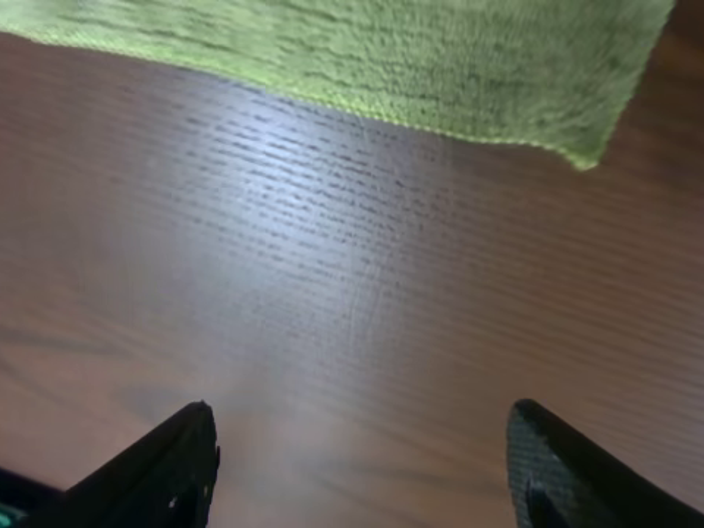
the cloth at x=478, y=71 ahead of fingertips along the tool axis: 5.5 centimetres.
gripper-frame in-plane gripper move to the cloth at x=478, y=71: 3.0 centimetres right; 6.5 centimetres up.
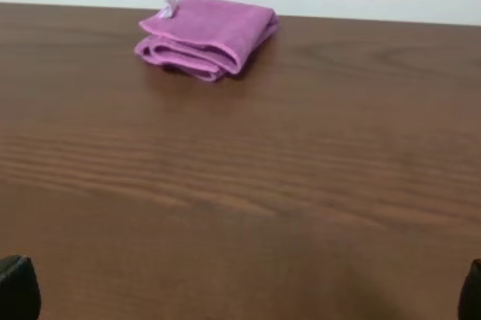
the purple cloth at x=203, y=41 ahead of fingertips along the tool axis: 36.9 centimetres.
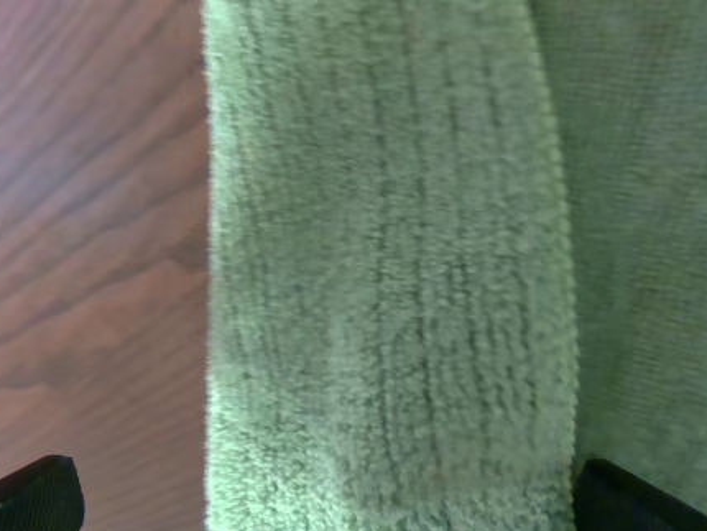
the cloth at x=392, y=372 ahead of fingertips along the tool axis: 1.6 centimetres.
